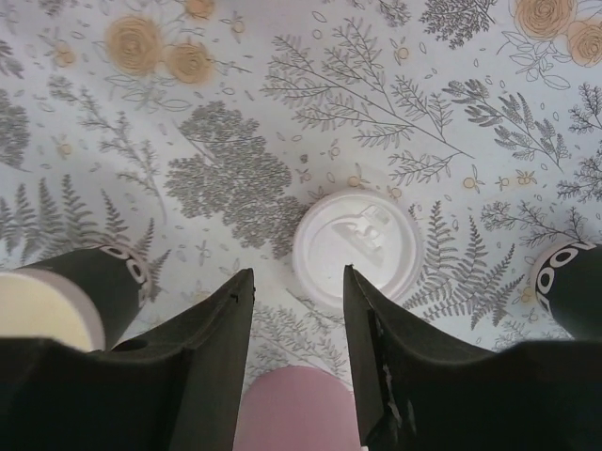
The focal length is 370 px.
Suppose another picture is butted against this photo's left edge. Is the dark paper cup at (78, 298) nearer that shared border than the opposite edge?
yes
With x increasing toward the image's left edge, which of the dark paper cup or the white lid has the smaller x?
the white lid
